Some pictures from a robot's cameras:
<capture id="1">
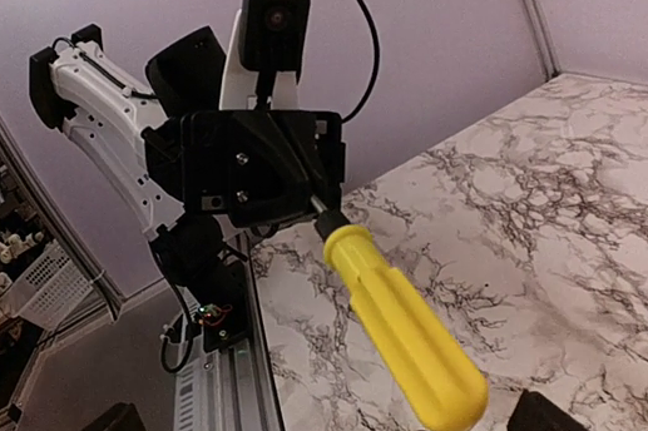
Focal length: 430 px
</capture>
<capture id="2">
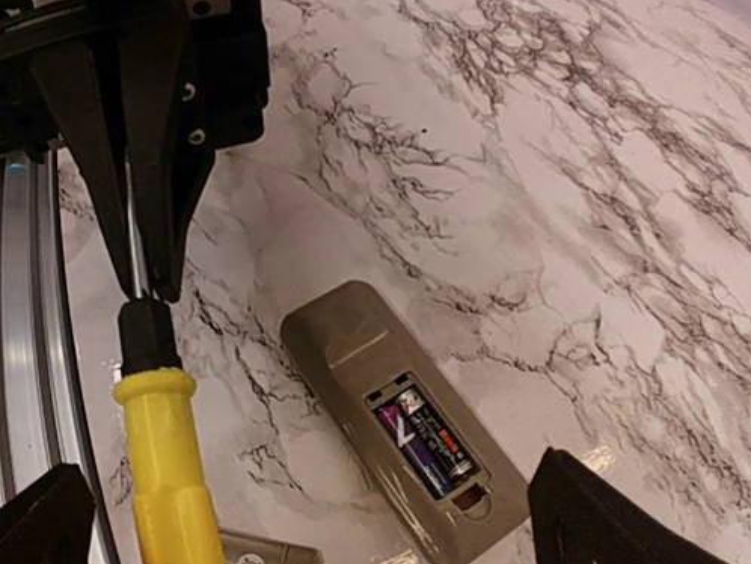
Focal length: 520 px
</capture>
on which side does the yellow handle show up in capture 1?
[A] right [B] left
A
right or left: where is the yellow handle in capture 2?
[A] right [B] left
B
